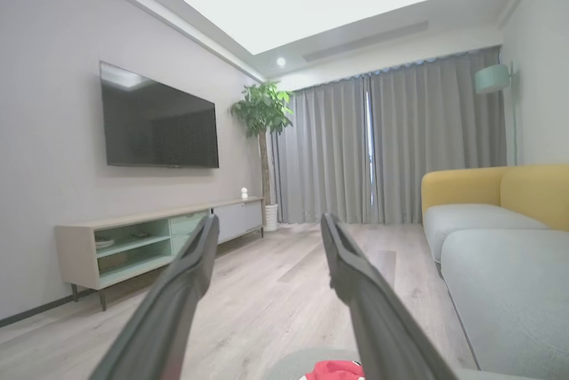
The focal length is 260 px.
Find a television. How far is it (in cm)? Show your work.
Pixel: (159, 119)
Edges: (158, 165), (159, 82)
Size in the image = √((159 - 158)² + (165 - 82)²) = 83 px
Actual size ≈ 70.7 cm
Distance from the camera = focal length · actual size / size in the image = 260 · 70.7 / 83 = 221.5 cm
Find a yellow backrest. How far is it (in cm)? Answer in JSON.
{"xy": [543, 189], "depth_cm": 149.8}
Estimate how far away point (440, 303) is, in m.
1.288
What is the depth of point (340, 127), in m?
3.669
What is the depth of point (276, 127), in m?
3.296
